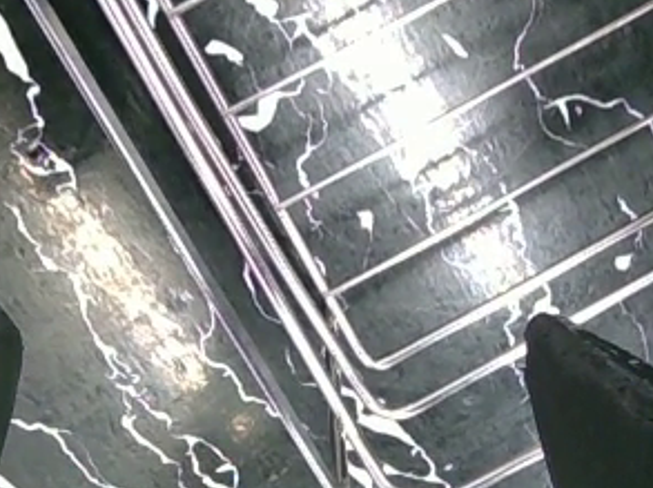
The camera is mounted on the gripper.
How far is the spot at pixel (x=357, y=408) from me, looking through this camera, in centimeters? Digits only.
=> 29.4
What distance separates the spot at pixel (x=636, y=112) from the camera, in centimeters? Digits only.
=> 28.0
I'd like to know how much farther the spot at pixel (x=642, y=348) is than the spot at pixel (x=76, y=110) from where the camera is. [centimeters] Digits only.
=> 6.1
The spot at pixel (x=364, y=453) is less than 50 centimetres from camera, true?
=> Yes
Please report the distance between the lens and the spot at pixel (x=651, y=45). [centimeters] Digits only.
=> 27.4
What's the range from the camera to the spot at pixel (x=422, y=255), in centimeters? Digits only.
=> 28.1
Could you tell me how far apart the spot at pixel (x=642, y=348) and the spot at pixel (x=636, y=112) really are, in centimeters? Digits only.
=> 8.4
